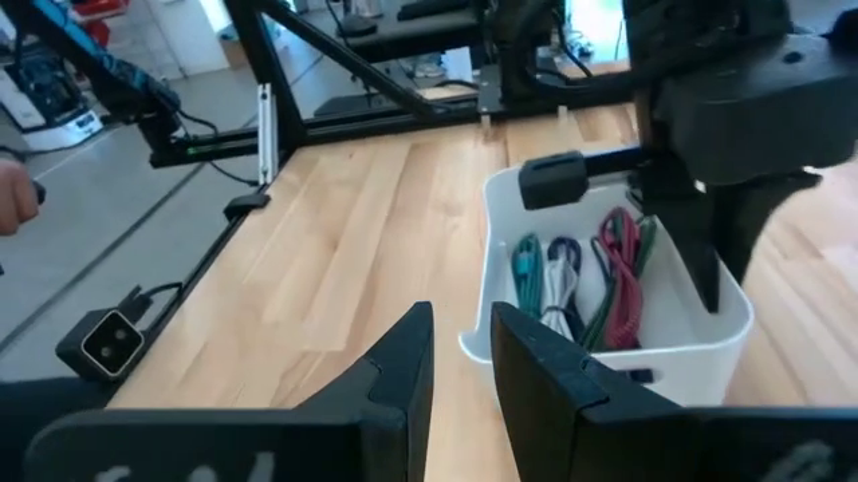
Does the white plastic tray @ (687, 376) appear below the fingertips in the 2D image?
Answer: yes
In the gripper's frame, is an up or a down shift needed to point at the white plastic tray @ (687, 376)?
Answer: down
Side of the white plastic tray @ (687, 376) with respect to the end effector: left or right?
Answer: right
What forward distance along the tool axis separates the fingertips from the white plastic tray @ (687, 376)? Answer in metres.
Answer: roughly 0.069 m
